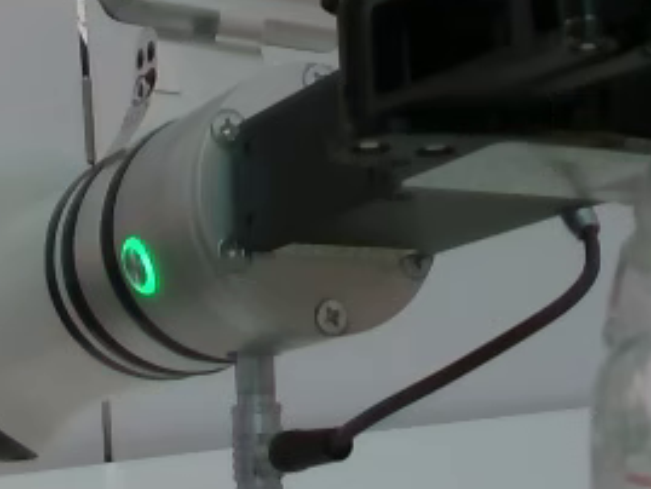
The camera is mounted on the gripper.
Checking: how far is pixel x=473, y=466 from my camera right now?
Approx. 0.804 m
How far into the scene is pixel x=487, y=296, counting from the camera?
Approx. 0.866 m
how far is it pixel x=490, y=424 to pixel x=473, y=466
Approx. 0.060 m
